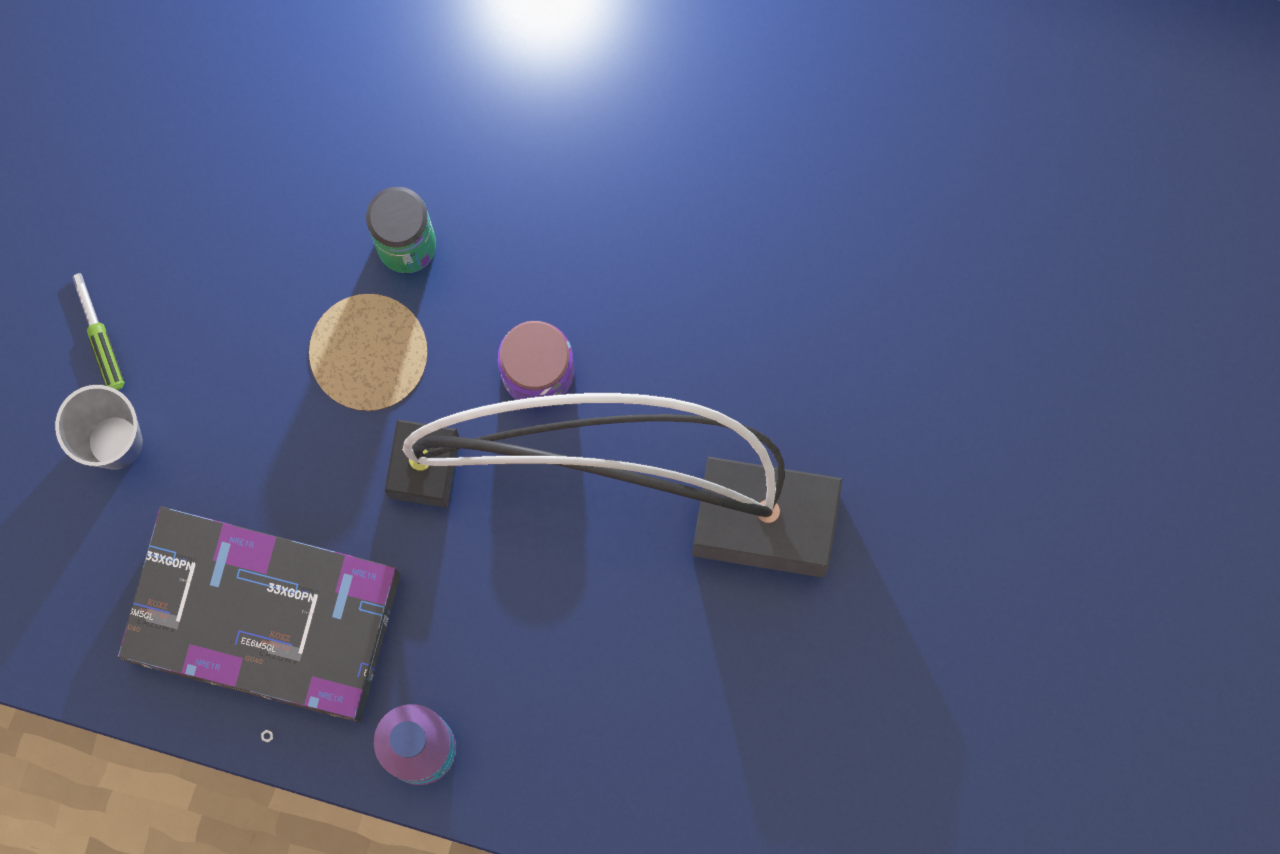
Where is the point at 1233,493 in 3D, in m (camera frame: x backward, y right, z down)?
(-3.233, 0.525, 0.059)

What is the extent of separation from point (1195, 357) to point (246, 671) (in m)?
0.882

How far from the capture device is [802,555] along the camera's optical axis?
3.133m

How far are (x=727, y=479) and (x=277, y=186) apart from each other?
494mm

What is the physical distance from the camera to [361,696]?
10.343 feet

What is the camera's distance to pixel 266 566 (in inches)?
124.46

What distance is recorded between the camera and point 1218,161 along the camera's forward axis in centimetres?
327.3

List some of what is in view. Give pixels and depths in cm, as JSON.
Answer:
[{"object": "screwdriver", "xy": [99, 340], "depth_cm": 323.7}, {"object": "coaster", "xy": [368, 352], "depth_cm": 324.8}]

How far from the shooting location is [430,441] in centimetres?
308.2

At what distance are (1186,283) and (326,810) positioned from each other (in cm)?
115.2

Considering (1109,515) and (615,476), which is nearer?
(615,476)

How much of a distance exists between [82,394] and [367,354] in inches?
10.29

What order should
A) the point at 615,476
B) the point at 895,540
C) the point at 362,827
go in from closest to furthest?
the point at 615,476 < the point at 895,540 < the point at 362,827

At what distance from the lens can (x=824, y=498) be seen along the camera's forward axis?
3.139 meters

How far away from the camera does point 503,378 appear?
10.416ft

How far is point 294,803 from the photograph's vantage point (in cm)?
386.9

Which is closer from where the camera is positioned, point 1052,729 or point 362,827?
point 1052,729

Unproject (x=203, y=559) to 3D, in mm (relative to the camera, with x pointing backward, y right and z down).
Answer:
(-3162, -377, 115)
